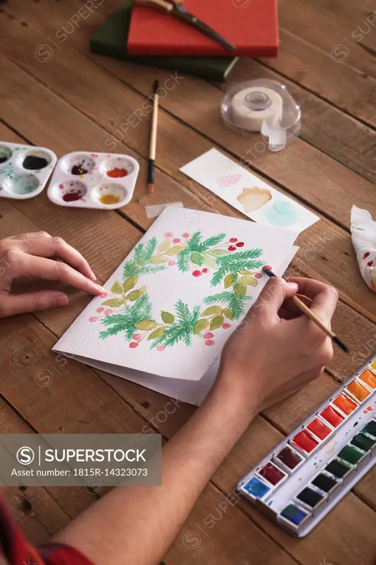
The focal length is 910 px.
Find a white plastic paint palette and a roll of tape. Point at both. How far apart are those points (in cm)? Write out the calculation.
White plastic paint palette: at (94, 181), depth ~ 90.8 cm
Roll of tape: at (256, 108), depth ~ 94.2 cm
Difference across the image ~ 18.2 cm
Depth difference = 94.2 - 90.8 = 3.4 cm
Total distance = sqrt(difference across the image**2 + depth difference**2) = sqrt(18.2**2 + 3.4**2) = 18.5 cm
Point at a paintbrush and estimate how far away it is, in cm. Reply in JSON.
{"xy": [153, 137], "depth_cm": 93.7}
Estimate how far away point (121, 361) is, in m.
0.772
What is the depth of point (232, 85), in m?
0.998
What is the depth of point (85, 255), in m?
0.857
